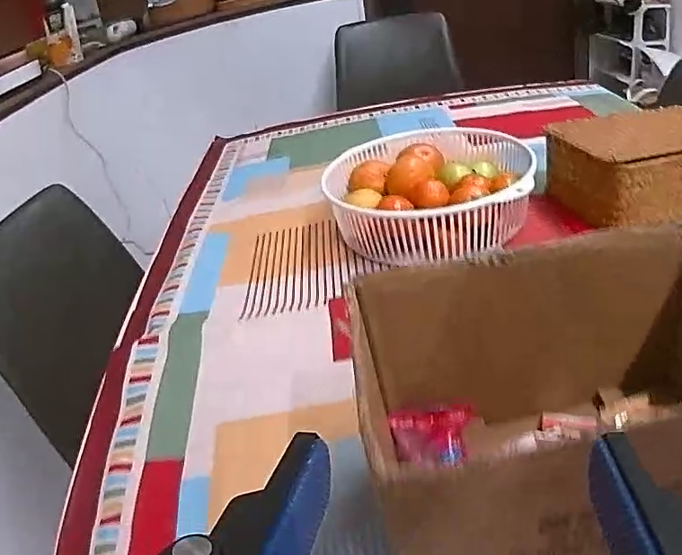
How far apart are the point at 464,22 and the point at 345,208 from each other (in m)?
2.057

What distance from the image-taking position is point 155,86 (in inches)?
75.05

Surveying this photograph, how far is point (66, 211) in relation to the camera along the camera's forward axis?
89.7 centimetres

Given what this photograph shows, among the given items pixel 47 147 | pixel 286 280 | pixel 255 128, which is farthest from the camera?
pixel 255 128

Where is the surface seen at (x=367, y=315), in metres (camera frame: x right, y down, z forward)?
(0.016, 0.023, 0.332)

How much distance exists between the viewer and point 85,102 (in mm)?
1514

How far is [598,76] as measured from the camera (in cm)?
215.4

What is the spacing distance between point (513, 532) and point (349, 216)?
0.426m

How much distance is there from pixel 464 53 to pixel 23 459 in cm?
229.4

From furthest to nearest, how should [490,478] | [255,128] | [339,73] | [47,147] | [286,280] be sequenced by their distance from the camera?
[255,128] > [339,73] > [47,147] > [286,280] > [490,478]

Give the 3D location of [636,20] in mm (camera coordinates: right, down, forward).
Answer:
(1109, -1047, 1786)

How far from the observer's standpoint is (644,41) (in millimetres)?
1844

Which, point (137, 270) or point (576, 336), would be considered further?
point (137, 270)

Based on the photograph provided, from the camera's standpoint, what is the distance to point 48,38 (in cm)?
150.9

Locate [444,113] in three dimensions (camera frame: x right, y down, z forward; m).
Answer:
(0.197, -0.328, 1.058)

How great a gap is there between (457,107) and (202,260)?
0.644 metres

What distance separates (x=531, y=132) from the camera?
90.2 cm

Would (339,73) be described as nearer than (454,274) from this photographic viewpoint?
No

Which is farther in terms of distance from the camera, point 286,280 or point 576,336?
point 286,280

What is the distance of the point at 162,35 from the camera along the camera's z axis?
5.948ft

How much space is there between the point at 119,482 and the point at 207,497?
90 millimetres

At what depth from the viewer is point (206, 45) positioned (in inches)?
72.60

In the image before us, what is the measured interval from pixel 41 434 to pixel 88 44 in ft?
4.864
